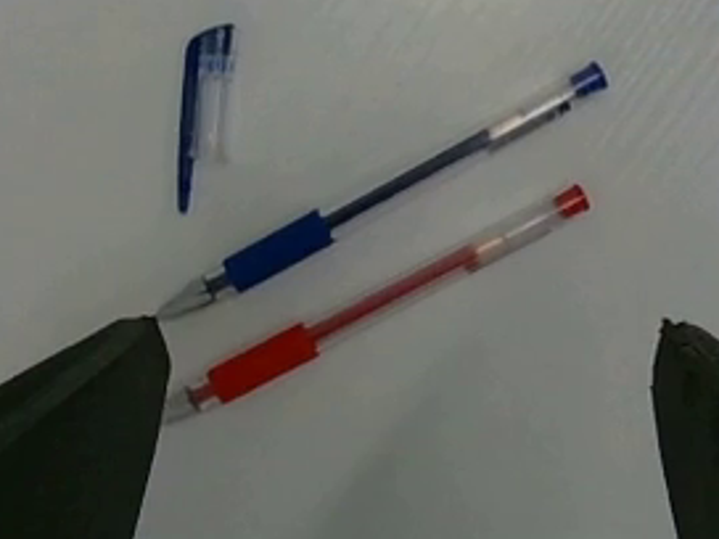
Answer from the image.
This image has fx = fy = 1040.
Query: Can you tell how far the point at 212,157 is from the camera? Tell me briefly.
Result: Somewhere near 280 mm.
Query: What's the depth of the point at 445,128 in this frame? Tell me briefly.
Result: I'd say 276 mm.
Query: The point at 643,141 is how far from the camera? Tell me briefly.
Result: Maybe 276 mm.
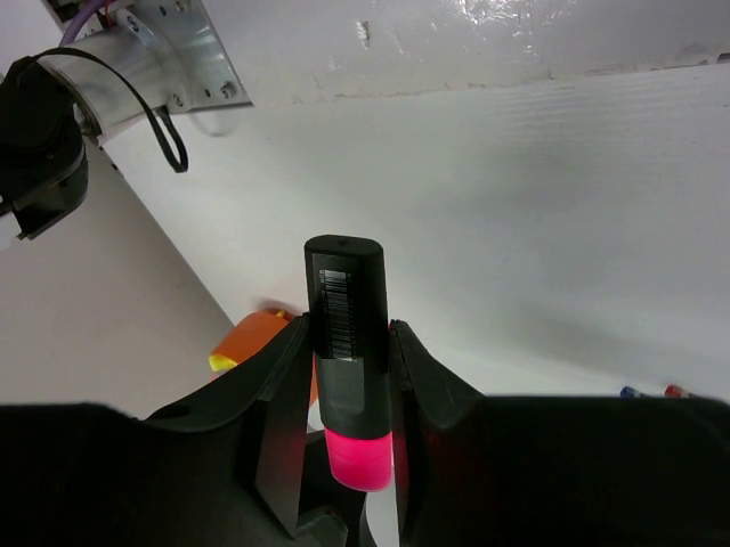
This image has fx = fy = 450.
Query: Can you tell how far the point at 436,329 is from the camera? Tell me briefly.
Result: Somewhere near 431 mm.
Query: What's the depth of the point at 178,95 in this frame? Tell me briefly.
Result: I'd say 343 mm.
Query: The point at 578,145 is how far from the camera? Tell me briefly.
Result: Maybe 234 mm.
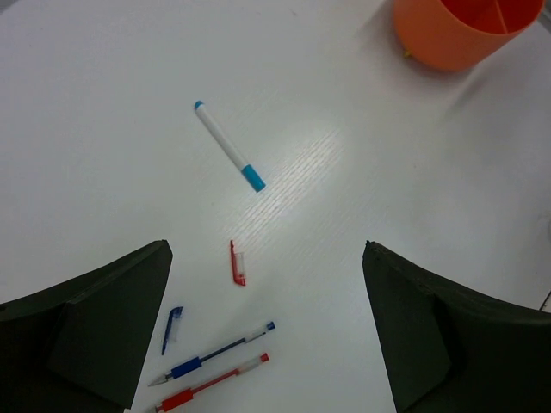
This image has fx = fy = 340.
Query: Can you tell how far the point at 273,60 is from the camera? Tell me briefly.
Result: Somewhere near 411 mm.
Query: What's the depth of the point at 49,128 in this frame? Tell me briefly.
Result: I'd say 356 mm.
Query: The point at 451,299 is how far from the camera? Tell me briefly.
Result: Maybe 80 mm.
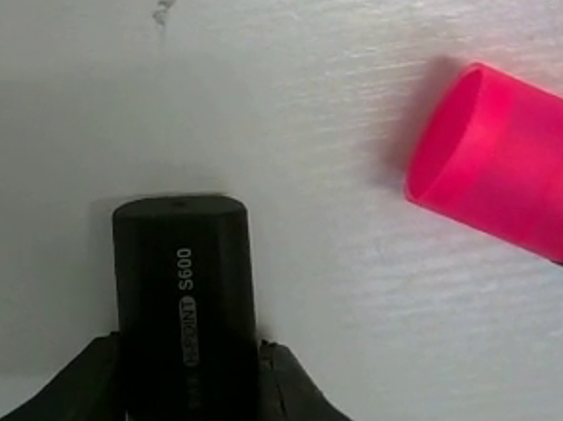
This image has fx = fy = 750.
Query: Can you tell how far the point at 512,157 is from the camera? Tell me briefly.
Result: Somewhere near 126 mm.
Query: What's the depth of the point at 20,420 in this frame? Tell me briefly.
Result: I'd say 95 mm.
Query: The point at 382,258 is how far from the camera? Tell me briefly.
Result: Maybe 146 mm.
